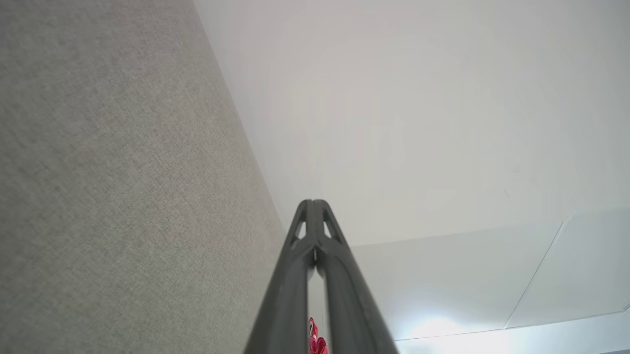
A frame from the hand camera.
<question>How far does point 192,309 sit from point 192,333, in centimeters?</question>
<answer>1.9 centimeters</answer>
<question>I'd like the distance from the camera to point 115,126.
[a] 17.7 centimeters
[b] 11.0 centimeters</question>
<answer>a</answer>
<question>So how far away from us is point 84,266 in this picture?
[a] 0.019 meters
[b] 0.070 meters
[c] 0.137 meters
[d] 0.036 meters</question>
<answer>c</answer>
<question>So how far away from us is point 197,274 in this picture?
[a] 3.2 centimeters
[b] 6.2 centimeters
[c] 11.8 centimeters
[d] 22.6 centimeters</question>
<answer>d</answer>
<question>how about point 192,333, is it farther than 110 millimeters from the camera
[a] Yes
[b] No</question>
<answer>a</answer>
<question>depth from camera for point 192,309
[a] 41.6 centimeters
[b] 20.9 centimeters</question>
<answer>b</answer>
